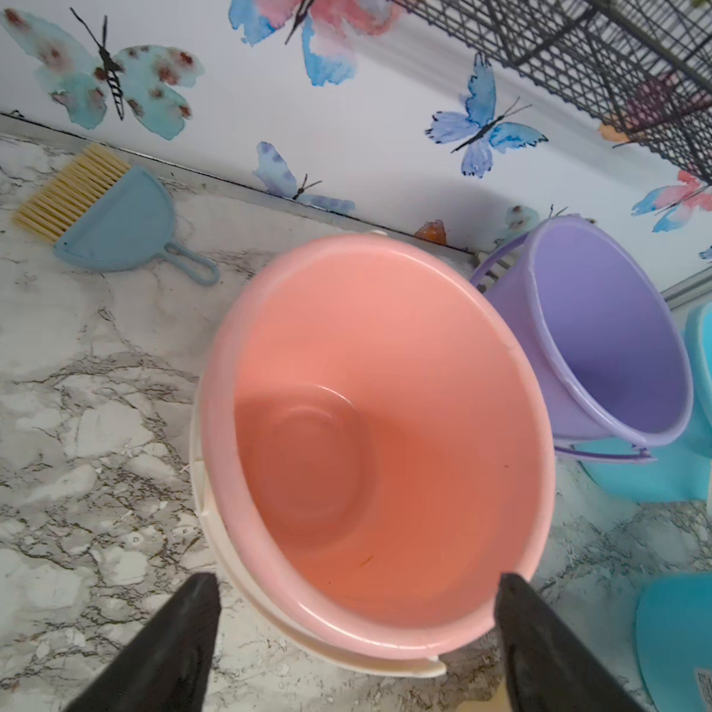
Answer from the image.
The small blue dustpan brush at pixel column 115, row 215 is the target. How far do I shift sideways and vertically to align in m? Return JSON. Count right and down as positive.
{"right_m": -0.219, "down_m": -0.035}
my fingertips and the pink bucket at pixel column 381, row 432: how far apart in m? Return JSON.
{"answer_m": 0.297}
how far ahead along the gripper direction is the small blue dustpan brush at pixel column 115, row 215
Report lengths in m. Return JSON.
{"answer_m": 0.327}
